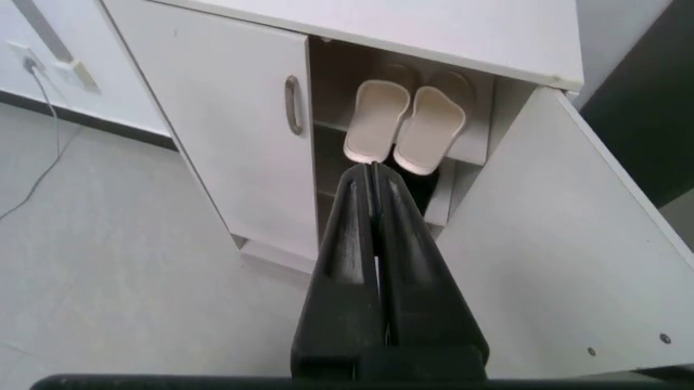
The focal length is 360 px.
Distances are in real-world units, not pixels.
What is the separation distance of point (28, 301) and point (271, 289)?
736 millimetres

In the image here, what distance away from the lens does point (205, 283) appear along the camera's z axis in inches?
42.63

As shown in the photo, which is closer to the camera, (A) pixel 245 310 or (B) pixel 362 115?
(B) pixel 362 115

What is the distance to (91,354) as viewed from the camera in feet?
3.207

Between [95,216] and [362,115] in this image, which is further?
[95,216]

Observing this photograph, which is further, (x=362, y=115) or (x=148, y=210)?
(x=148, y=210)

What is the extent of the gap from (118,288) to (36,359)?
256 mm

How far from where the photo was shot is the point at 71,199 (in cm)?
125.7

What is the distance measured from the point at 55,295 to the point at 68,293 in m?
0.038

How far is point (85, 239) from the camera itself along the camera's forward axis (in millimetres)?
1172

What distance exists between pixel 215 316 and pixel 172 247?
11.27 inches

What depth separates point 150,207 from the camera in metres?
1.233

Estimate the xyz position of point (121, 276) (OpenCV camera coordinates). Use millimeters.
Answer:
(-695, 262, 1097)

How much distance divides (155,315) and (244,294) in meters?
0.260

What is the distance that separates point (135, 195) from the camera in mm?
1240

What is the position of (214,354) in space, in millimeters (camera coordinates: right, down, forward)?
(-362, 450, 976)

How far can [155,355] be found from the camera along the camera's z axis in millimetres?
974

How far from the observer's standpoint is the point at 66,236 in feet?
3.869

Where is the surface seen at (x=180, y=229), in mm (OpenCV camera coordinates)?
(-551, 121, 1186)

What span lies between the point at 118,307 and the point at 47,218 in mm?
476

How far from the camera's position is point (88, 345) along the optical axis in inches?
39.01
